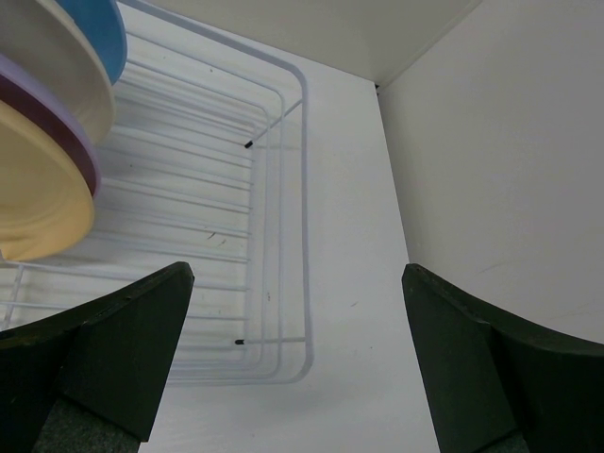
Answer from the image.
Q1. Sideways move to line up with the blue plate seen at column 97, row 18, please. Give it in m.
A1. 0.149 to the left

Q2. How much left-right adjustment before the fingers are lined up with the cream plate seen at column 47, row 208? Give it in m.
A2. 0.176 to the left

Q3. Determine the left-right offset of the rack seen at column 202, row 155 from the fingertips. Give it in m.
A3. 0.120 to the left

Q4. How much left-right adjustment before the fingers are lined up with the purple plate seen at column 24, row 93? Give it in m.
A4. 0.138 to the left

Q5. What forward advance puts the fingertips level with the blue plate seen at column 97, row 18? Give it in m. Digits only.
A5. 0.201

